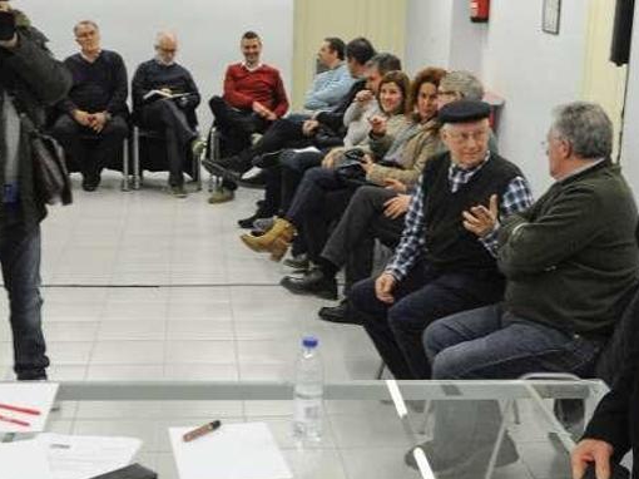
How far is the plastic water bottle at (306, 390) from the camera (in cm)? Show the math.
Edge pixels: (308, 335), (307, 443)
True size ≈ 23.1 cm
Size in pixels = sqrt((308 - 307)^2 + (443 - 335)^2) = 108 px
Focal length ≈ 1140 px
Distance = focal length * true size / size in pixels = 1140 * 23.1 / 108 = 243.8 cm
